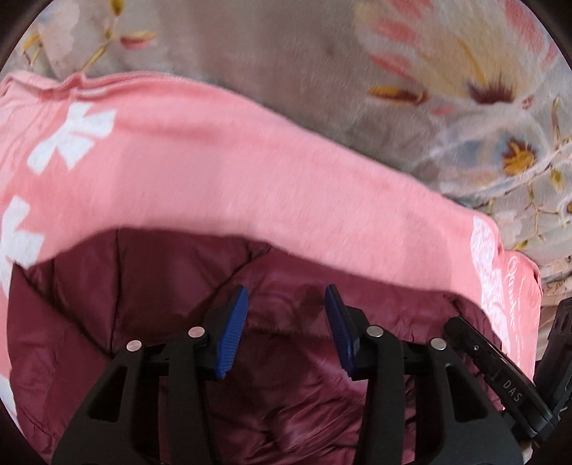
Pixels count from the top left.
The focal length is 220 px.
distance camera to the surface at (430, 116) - 15.7 centimeters
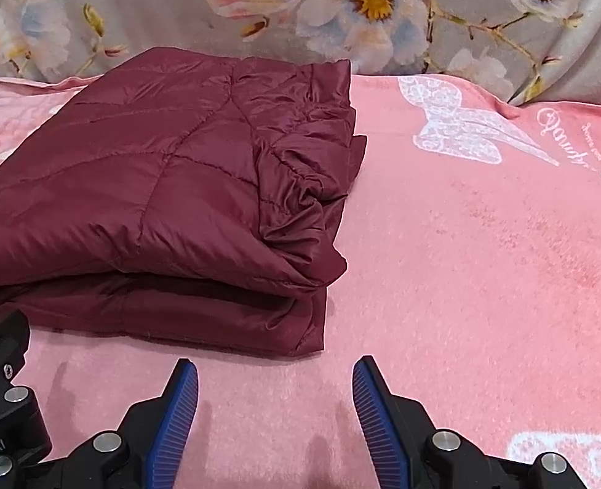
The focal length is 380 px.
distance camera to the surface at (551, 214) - 29.5 centimeters
